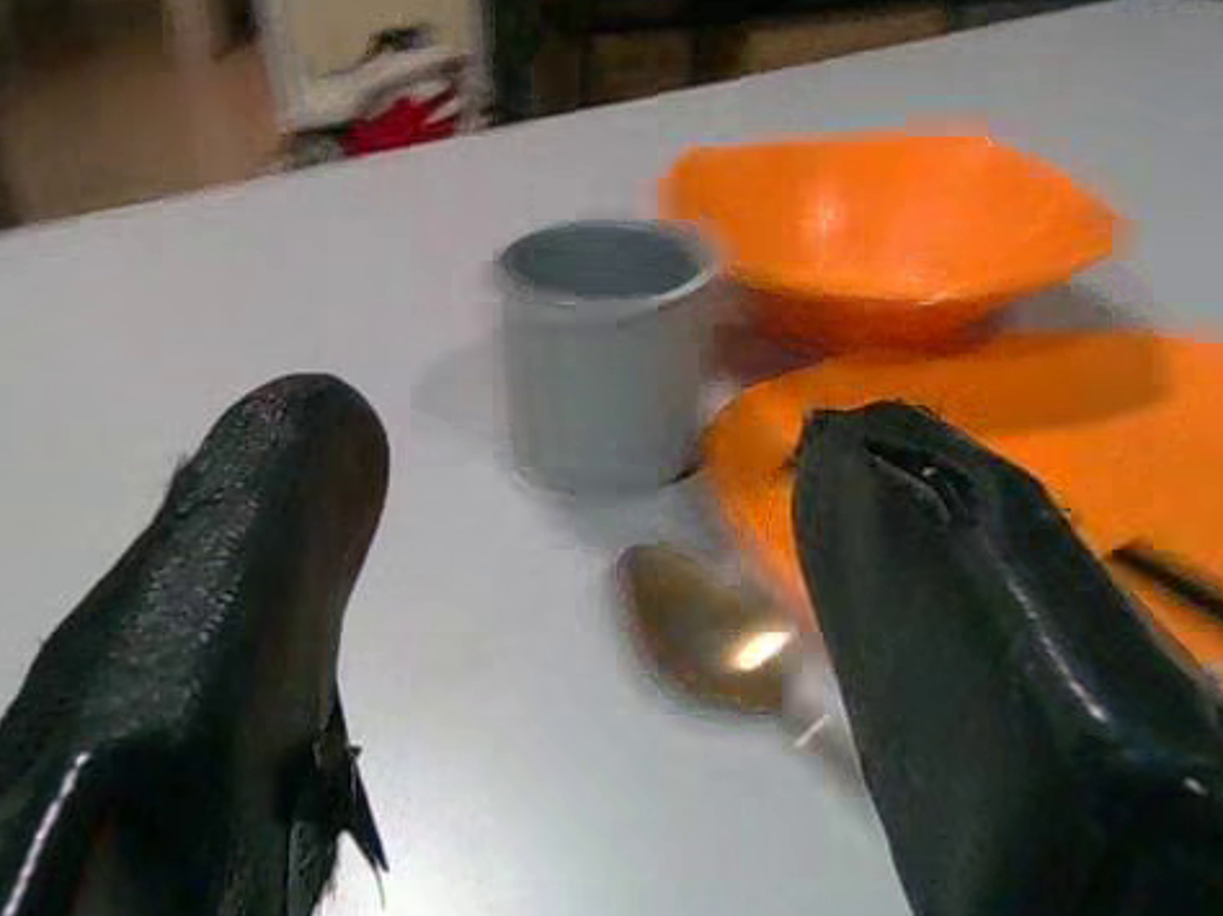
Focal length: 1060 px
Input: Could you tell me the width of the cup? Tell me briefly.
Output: Around 8.0 centimetres across.
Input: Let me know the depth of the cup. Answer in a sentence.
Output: It's about 35.8 centimetres away.
